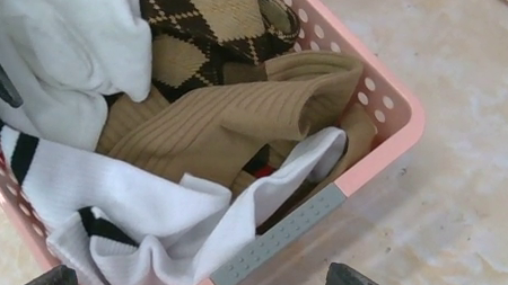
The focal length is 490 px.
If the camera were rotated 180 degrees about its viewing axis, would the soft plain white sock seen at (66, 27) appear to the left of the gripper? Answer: no
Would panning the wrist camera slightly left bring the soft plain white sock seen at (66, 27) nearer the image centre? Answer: yes
